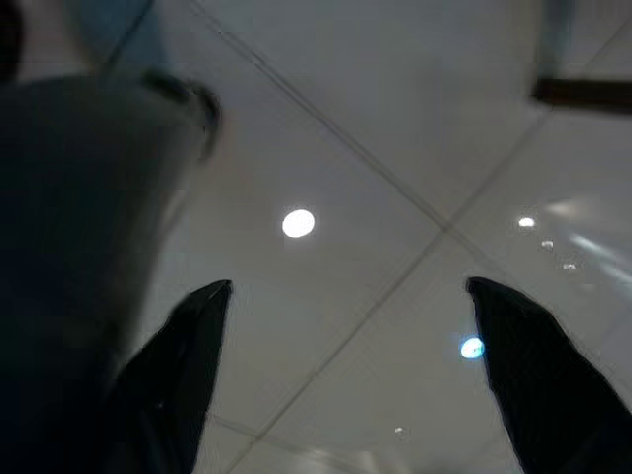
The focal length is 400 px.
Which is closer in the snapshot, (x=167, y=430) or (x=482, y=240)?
(x=167, y=430)

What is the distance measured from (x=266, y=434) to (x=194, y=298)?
759 millimetres

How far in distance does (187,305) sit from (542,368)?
7.6cm

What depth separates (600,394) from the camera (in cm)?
6.9

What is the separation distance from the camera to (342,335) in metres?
0.72

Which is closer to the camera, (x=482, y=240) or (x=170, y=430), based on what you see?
(x=170, y=430)

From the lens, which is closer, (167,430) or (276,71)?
(167,430)

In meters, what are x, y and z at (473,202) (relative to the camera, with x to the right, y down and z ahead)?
(0.268, -0.049, 0.680)

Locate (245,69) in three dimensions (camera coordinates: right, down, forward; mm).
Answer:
(-94, -216, 533)

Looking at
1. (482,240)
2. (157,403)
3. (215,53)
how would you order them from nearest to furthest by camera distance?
(157,403) → (215,53) → (482,240)

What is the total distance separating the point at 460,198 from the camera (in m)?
0.67

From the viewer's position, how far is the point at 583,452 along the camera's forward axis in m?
0.07

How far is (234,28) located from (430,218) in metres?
0.41

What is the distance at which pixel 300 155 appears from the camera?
0.59 m

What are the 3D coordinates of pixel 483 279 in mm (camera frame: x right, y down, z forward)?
(45, 13, 108)

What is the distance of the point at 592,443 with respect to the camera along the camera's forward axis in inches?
2.64

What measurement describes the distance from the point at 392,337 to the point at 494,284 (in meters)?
0.67

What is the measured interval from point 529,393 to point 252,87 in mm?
530

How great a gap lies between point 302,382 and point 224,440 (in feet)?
0.60

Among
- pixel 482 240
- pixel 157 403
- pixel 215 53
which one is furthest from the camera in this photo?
pixel 482 240

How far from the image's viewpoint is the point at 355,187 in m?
0.62

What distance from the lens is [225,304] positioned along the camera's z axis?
0.424 feet

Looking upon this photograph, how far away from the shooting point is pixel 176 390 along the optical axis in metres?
0.07
